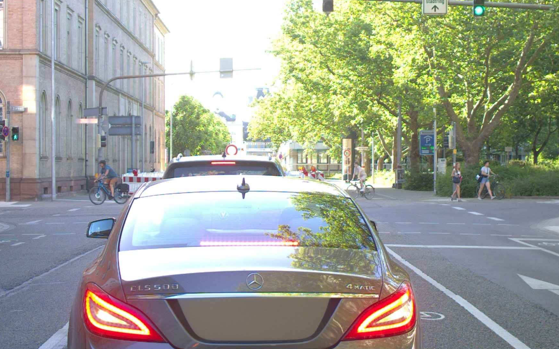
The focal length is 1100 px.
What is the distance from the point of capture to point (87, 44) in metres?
54.0

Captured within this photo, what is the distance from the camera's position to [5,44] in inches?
1754

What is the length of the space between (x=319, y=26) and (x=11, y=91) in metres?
31.2

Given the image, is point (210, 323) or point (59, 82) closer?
point (210, 323)

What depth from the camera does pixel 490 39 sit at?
4648cm

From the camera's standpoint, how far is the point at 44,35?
44.2 meters

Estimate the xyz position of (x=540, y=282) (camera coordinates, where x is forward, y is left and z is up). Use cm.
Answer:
(1481, -350, -144)

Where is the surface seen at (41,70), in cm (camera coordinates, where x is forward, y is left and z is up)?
(4422, 955, 413)

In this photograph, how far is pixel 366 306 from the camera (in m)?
5.15

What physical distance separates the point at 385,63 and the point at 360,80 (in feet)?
8.78

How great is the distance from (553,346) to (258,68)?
128ft

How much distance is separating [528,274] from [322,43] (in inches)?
2245

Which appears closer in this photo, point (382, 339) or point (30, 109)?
point (382, 339)

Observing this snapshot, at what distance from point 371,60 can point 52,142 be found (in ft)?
81.4

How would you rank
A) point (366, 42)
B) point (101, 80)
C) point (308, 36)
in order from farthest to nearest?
point (308, 36) > point (366, 42) > point (101, 80)

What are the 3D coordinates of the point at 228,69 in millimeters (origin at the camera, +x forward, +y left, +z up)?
(47821, 2219, 4514)

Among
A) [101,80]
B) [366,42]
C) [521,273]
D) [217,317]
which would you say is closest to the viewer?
[217,317]

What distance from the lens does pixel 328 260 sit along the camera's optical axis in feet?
17.3

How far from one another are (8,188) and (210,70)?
9980 millimetres

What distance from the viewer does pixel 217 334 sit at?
5.07 m

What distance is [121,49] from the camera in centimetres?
6383

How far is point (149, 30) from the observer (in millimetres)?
78606

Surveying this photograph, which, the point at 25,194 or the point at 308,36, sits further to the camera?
the point at 308,36
